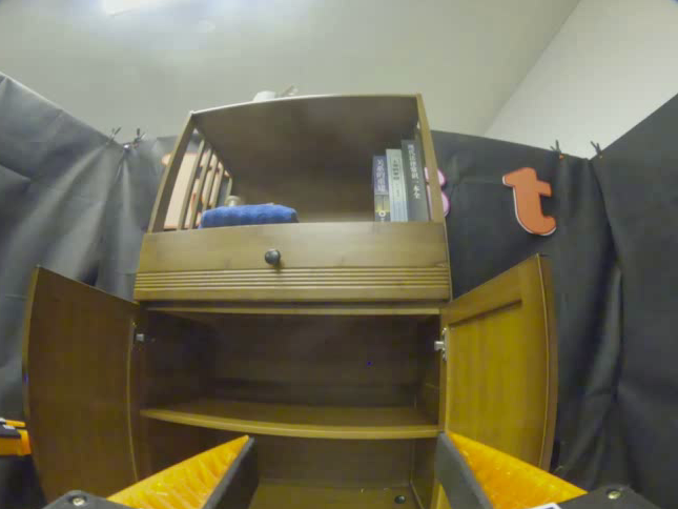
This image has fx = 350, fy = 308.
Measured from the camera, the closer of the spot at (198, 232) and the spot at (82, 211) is the spot at (198, 232).
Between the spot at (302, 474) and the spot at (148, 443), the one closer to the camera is the spot at (148, 443).
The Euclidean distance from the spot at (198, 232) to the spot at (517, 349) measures 0.556 m.
